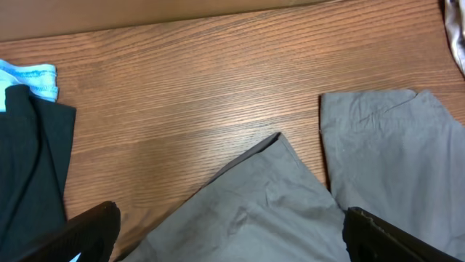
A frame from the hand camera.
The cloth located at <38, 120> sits 29.2 centimeters from the camera.
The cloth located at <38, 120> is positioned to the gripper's left.
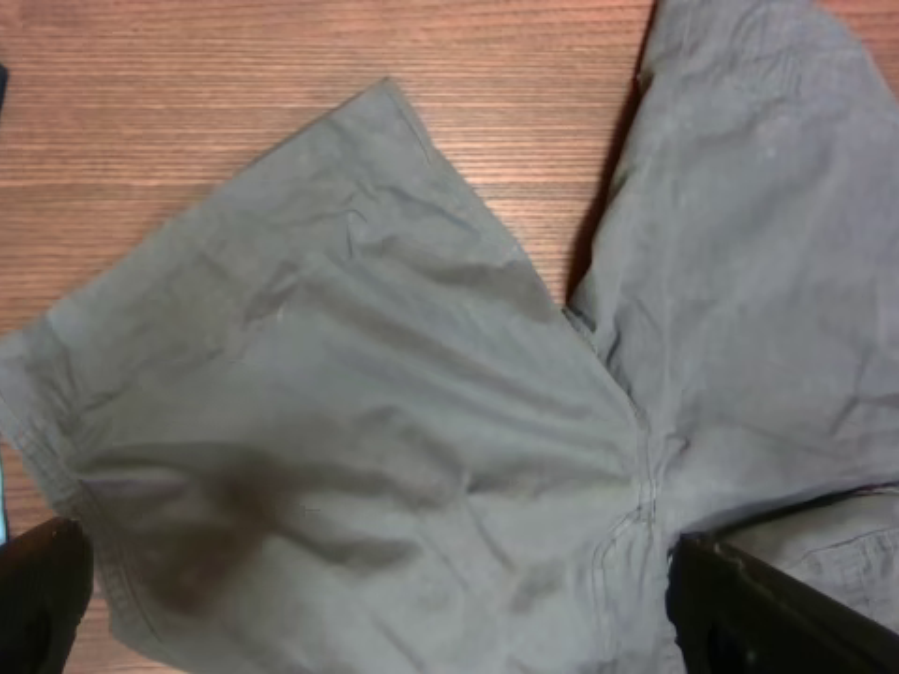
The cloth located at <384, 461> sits 34.2 centimeters from the camera.
